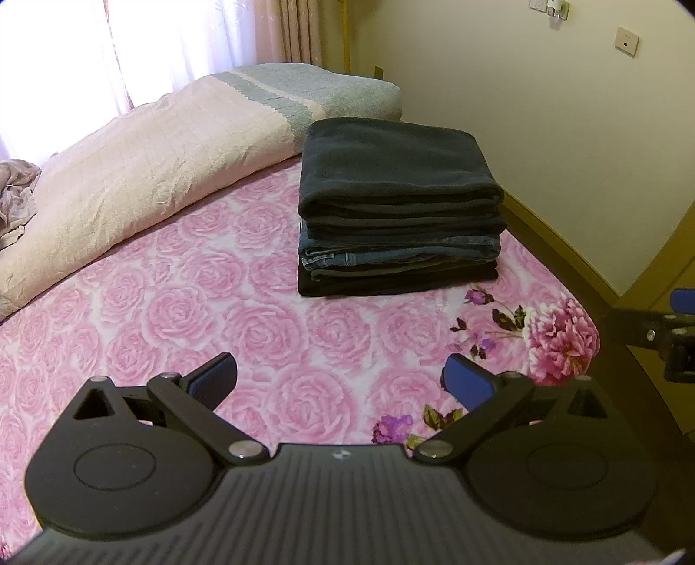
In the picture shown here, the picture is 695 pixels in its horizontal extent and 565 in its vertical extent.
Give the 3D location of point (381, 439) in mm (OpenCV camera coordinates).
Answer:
(38, 175, 353)

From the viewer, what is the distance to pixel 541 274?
18.68 inches

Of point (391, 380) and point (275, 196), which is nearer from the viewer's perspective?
point (391, 380)

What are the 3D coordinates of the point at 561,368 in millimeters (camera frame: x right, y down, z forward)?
(308, 113, 387)

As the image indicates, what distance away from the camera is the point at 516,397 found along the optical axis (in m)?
0.079

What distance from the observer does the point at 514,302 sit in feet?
1.461

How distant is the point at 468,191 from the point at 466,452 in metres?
0.361

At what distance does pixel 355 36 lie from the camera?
1338 millimetres

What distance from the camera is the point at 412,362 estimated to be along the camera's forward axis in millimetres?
405

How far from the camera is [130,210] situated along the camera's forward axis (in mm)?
511

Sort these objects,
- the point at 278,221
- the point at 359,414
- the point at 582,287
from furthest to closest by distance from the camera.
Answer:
the point at 582,287
the point at 278,221
the point at 359,414

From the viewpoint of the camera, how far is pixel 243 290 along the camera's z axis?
0.467 metres

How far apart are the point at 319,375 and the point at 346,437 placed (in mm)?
85

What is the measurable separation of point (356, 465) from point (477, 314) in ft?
1.377

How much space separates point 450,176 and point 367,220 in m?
0.125

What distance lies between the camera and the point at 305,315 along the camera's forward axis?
444mm

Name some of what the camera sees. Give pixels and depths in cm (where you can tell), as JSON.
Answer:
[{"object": "cream wall", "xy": [543, 144]}, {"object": "crumpled light garment", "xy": [15, 196]}, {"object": "pink rose-print bed sheet", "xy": [196, 313], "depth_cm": 44.4}]

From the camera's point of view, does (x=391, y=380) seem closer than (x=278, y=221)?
Yes
